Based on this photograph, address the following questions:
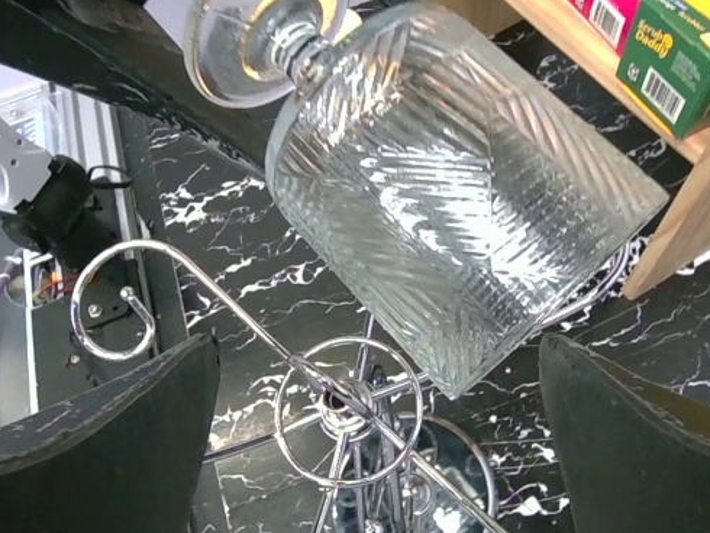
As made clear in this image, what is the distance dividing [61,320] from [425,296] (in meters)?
0.616

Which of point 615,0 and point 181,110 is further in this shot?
point 615,0

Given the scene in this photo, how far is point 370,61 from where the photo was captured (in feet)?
0.396

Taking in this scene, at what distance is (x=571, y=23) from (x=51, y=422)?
1.506 ft

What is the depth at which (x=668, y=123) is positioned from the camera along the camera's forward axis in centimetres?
36.9

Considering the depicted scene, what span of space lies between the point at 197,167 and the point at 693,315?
0.576 meters

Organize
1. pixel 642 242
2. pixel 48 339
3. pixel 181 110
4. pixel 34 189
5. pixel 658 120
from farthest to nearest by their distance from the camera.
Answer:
1. pixel 48 339
2. pixel 642 242
3. pixel 34 189
4. pixel 658 120
5. pixel 181 110

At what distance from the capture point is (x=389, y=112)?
116 mm

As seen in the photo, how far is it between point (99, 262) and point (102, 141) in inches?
9.04

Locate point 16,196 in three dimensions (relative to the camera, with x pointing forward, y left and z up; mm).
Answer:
(516, 298, 62)

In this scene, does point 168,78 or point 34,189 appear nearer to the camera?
point 168,78

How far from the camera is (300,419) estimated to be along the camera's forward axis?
0.539m

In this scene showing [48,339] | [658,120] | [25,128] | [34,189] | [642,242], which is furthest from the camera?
[25,128]

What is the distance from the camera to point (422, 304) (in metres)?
0.114

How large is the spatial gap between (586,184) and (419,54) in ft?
0.147

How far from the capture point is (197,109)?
15.4 cm

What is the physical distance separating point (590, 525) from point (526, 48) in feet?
2.357

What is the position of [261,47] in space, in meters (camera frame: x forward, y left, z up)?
(0.148, 0.024, 0.056)

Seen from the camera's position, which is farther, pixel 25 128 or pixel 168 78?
pixel 25 128

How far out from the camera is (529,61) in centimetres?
71.0

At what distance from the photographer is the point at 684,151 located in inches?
14.81

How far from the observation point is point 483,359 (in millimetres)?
110

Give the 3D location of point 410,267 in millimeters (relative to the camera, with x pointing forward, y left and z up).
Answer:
(113, -11, 0)
